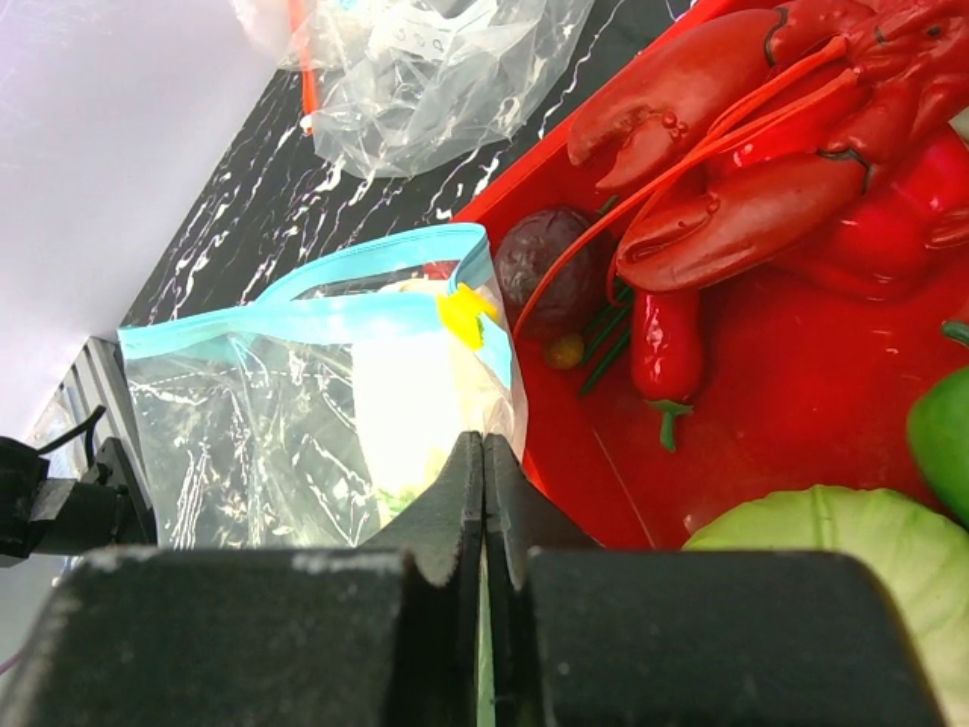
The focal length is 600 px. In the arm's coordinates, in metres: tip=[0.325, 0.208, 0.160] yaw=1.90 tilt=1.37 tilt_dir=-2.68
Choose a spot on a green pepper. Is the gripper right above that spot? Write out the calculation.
Green pepper: pixel (940, 415)
Going straight down, the gripper lands at: (669, 534)
Gap right in the picture ≈ 0.101 m
Gap up in the picture ≈ 0.011 m
Picture right, in the arm's axes = (cos(yaw), sin(yaw)) = (cos(1.90), sin(1.90)) = (-0.323, 0.946)
Picture up, in the arm's axes = (-sin(yaw), cos(yaw)) = (-0.946, -0.323)
Move = gap right · picture right + gap up · picture up = 0.101 · (-0.323, 0.946) + 0.011 · (-0.946, -0.323) = (-0.043, 0.092) m
Target = tip + move = (0.325, 0.208) + (-0.043, 0.092) = (0.282, 0.300) m
Length of the move = √((-0.043)² + 0.092²) = 0.102 m
Lined up (within 0.02 m)? 0.102 ≥ 0.02, so no
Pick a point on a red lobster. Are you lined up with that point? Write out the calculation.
Red lobster: pixel (850, 87)
Going straight down, the gripper lands at: (669, 534)
Gap right in the picture ≈ 0.106 m
Gap up in the picture ≈ 0.112 m
Picture right, in the arm's axes = (cos(yaw), sin(yaw)) = (cos(1.90), sin(1.90)) = (-0.323, 0.946)
Picture up, in the arm's axes = (-sin(yaw), cos(yaw)) = (-0.946, -0.323)
Move = gap right · picture right + gap up · picture up = 0.106 · (-0.323, 0.946) + 0.112 · (-0.946, -0.323) = (-0.140, 0.064) m
Target = tip + move = (0.325, 0.208) + (-0.140, 0.064) = (0.185, 0.272) m
Length of the move = √((-0.140)² + 0.064²) = 0.154 m
Lined up (within 0.02 m)? 0.154 ≥ 0.02, so no
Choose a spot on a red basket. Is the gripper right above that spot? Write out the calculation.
Red basket: pixel (815, 377)
Going straight down, the gripper lands at: (669, 534)
Gap right in the picture ≈ 0.070 m
Gap up in the picture ≈ 0.054 m
Picture right, in the arm's axes = (cos(yaw), sin(yaw)) = (cos(1.90), sin(1.90)) = (-0.323, 0.946)
Picture up, in the arm's axes = (-sin(yaw), cos(yaw)) = (-0.946, -0.323)
Move = gap right · picture right + gap up · picture up = 0.070 · (-0.323, 0.946) + 0.054 · (-0.946, -0.323) = (-0.074, 0.049) m
Target = tip + move = (0.325, 0.208) + (-0.074, 0.049) = (0.251, 0.257) m
Length of the move = √((-0.074)² + 0.049²) = 0.089 m
Lined up (within 0.02 m)? 0.089 ≥ 0.02, so no
